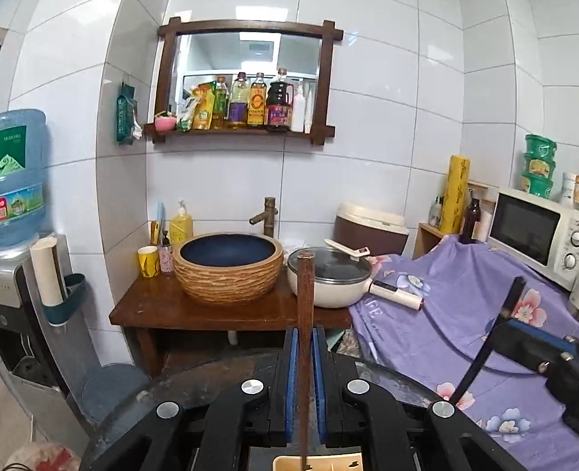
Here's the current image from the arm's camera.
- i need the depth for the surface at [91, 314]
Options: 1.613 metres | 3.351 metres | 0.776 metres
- 0.776 metres
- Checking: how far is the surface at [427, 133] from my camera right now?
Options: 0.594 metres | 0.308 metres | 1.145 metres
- 1.145 metres
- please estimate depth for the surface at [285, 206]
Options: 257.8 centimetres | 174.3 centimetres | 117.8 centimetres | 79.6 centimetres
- 117.8 centimetres
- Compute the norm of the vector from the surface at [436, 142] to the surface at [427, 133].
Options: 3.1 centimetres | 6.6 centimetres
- 6.6 centimetres
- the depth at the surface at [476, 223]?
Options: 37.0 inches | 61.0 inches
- 37.0 inches
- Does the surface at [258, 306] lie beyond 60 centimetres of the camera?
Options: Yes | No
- Yes
